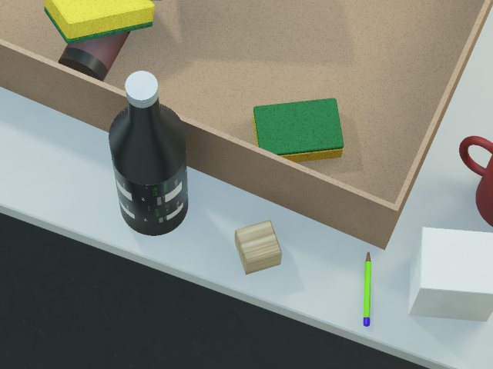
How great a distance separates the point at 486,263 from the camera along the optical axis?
1483 mm

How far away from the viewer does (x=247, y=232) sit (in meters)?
1.550

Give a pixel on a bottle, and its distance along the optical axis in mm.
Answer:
(149, 159), 1406 mm

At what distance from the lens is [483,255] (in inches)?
58.50

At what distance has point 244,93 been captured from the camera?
65.10 inches

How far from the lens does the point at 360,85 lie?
1660mm

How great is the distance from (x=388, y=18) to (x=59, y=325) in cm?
87.3

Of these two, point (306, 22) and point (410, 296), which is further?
point (306, 22)

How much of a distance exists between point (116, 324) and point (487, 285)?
0.954 metres

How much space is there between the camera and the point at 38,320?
7.560 ft

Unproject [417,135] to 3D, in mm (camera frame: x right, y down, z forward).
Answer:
(194, -56, 1638)

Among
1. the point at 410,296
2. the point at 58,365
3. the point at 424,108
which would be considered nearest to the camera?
the point at 410,296

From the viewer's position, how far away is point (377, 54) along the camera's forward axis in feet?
5.499

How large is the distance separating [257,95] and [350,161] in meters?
0.132

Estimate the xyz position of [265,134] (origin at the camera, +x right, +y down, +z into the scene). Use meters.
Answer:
(0.021, -0.056, 1.600)

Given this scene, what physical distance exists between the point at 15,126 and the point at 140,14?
0.195 m

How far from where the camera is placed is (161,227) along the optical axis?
1567mm

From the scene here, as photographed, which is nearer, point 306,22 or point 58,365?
point 306,22

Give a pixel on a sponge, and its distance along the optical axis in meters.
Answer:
[300,130], 1.603 meters
